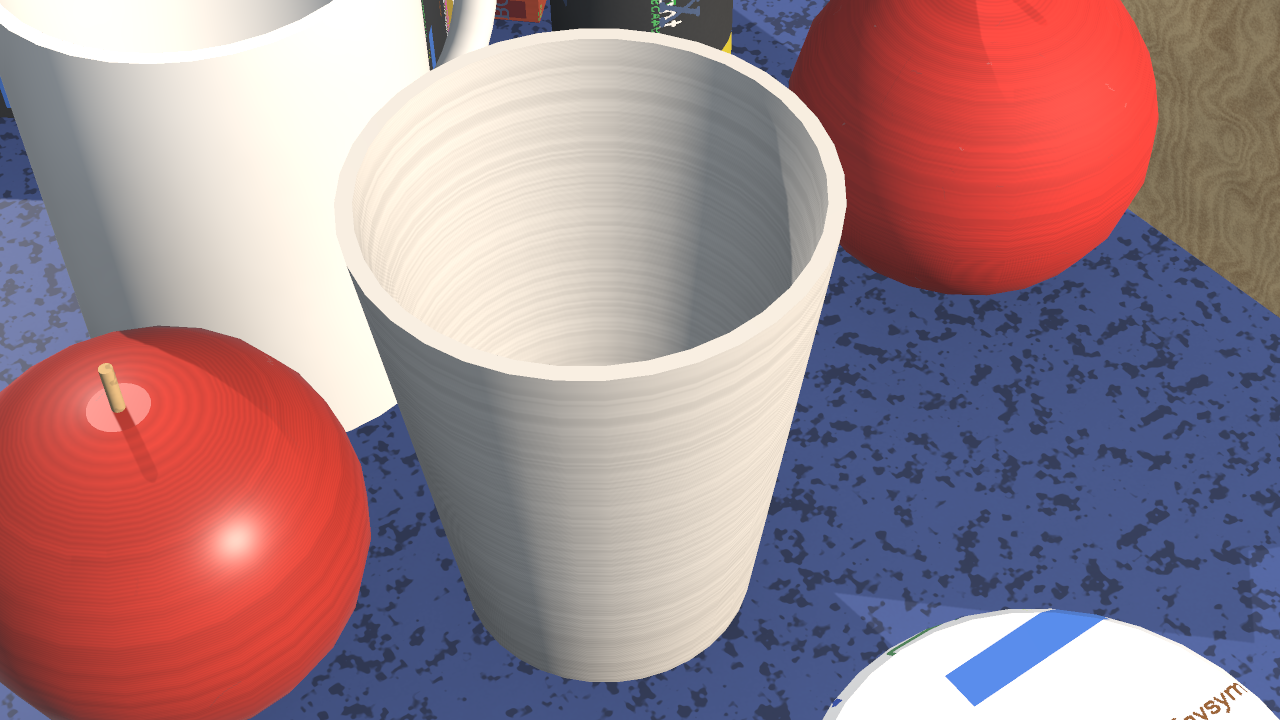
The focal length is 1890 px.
Distance of the cup near (596, 264) relative to the spot at pixel (105, 671)? Approximately 122 millimeters
What's the depth of the cup near (596, 264) in this frame? Approximately 375 millimeters
what's the real distance the spot at pixel (267, 334) to the spot at pixel (1092, 234) Approximately 177 millimeters
I'm trying to tell which is farther from the camera, the spot at pixel (682, 118) or the spot at pixel (1092, 234). The spot at pixel (1092, 234)
How far away from the viewer does the spot at pixel (1077, 701) sit? Approximately 257 millimeters
If I'm looking through this camera, how far away is the spot at pixel (105, 671)? Approximately 323 millimeters
